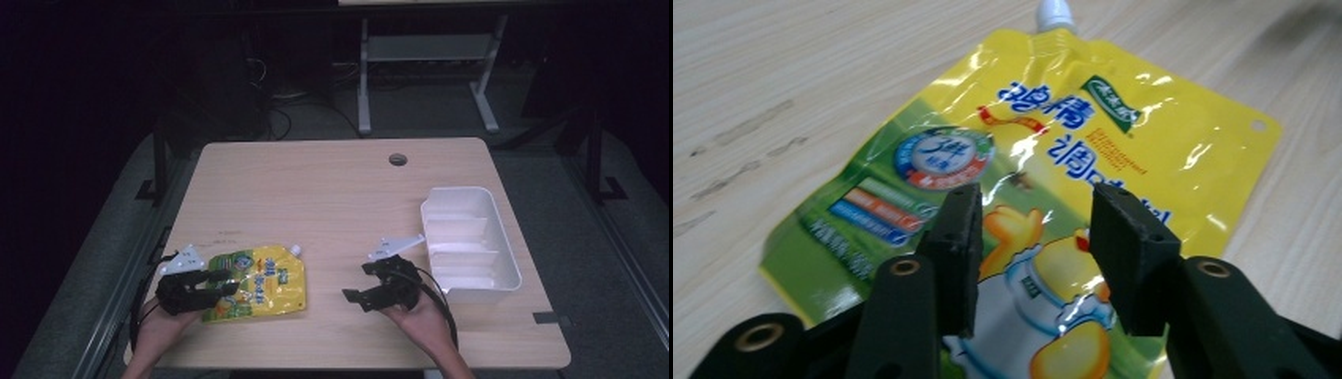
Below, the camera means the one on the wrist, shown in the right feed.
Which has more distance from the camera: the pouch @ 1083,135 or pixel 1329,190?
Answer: pixel 1329,190
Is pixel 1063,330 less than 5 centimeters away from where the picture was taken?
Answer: no
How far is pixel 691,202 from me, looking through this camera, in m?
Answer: 0.150 meters
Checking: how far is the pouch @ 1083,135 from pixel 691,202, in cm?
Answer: 17.7 centimeters
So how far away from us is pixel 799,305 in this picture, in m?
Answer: 0.120 meters
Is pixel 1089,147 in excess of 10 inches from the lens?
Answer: no
